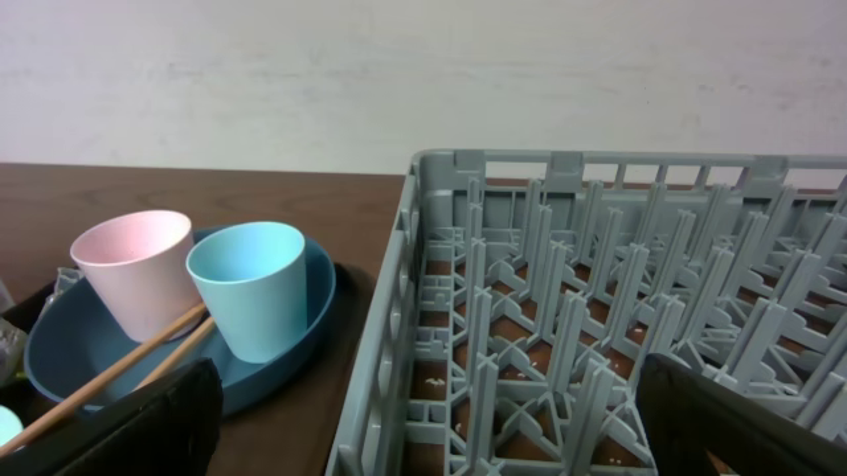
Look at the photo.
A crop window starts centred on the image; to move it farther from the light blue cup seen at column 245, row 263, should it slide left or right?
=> Right.
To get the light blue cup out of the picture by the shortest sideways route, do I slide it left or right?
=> Left.
